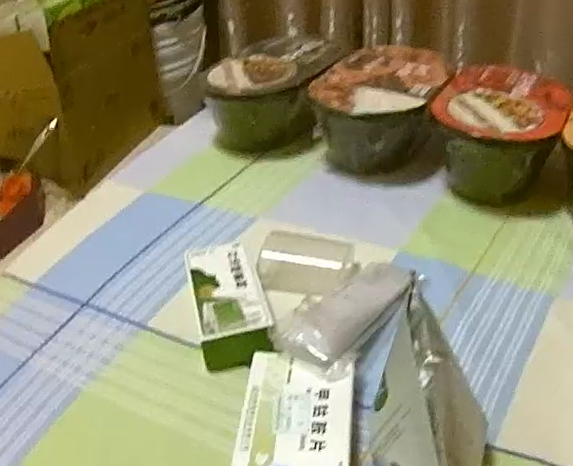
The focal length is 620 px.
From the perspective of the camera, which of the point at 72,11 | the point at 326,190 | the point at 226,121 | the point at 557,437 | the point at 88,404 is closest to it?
the point at 557,437

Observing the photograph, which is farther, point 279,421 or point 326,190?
point 326,190

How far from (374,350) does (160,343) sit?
0.17 meters

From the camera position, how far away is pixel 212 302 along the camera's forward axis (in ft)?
1.57

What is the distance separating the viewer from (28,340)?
50.8 cm

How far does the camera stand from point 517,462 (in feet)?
1.20

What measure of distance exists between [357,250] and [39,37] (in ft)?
3.08

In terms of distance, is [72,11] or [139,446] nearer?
[139,446]

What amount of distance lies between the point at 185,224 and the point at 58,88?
0.77 metres

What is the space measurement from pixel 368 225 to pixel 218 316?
0.20 meters

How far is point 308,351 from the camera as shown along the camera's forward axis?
423 millimetres

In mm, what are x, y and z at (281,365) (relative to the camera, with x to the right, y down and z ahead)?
(-4, 90, 426)

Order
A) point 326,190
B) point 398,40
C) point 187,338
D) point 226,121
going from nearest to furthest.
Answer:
1. point 187,338
2. point 326,190
3. point 226,121
4. point 398,40

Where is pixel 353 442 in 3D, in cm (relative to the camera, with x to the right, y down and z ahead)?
(4.3, 13.6, 39.5)

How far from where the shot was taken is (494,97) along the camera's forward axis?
24.31 inches

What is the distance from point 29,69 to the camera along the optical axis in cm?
120.8

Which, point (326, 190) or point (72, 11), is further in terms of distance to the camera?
point (72, 11)

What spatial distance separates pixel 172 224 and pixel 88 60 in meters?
0.84

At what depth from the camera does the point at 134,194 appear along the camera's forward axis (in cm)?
68.6

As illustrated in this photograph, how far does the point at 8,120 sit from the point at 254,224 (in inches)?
36.05

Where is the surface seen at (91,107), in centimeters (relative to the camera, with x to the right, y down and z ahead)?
(-43.3, -29.0, 134.6)

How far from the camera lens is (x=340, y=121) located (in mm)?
626

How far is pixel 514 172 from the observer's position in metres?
0.58
